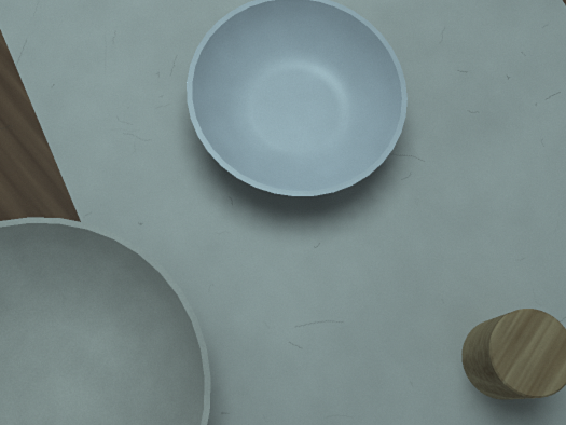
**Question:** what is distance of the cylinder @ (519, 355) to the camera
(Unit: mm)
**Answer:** The camera is separated from the cylinder @ (519, 355) by 327 mm.

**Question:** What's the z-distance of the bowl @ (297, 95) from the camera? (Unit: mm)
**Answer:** Looking through the camera, the bowl @ (297, 95) is about 398 mm away.

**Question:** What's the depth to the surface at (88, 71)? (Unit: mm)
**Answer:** The z-distance from the camera to the surface at (88, 71) is 396 mm.

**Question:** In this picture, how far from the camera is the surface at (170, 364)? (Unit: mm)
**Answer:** The estimated depth of the surface at (170, 364) from the camera is 339 mm.

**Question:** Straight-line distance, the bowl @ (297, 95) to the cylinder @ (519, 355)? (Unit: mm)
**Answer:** Going straight from the bowl @ (297, 95) to the cylinder @ (519, 355) covers 187 mm.

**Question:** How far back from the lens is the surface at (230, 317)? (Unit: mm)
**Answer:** The distance from the camera to the surface at (230, 317) is 363 mm.

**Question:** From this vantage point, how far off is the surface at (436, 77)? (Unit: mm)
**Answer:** The camera sees the surface at (436, 77) at a depth of 414 mm.

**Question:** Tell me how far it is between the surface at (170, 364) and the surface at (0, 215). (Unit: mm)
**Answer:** Taking depth into account, the surface at (170, 364) and the surface at (0, 215) are 126 mm apart.

